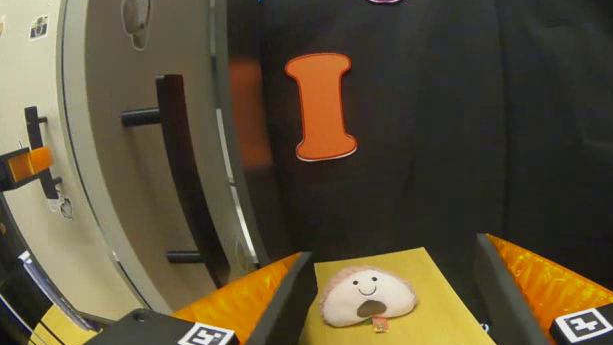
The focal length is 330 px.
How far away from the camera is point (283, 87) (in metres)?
0.832

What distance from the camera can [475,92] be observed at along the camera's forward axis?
2.758 feet

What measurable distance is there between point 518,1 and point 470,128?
0.515 meters

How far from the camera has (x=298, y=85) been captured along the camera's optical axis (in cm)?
82.9

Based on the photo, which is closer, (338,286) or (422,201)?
(338,286)

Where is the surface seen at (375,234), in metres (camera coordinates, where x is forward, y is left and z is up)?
(0.972, -0.206, -0.224)

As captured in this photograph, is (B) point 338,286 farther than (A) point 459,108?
No

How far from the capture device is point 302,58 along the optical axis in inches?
31.68

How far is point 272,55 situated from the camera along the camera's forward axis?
0.806m

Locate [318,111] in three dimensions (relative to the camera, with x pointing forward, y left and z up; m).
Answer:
(0.852, -0.030, 0.186)

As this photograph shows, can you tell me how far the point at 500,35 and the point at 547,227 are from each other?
0.760 metres

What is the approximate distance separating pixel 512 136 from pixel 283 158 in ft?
2.421

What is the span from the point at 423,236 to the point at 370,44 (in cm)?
69.9

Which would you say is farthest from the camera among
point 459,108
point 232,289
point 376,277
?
point 459,108

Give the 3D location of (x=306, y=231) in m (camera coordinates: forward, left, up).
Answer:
(0.967, 0.006, -0.204)

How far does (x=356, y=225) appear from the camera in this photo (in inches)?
37.84

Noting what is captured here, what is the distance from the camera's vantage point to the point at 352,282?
677 mm

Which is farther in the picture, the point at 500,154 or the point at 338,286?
the point at 500,154

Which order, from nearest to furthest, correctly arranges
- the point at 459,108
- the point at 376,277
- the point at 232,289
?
the point at 232,289, the point at 376,277, the point at 459,108

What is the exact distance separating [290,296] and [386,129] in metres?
0.819

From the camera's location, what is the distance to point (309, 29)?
2.573 feet

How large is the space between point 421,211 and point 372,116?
1.232 feet

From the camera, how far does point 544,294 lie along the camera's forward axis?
78mm
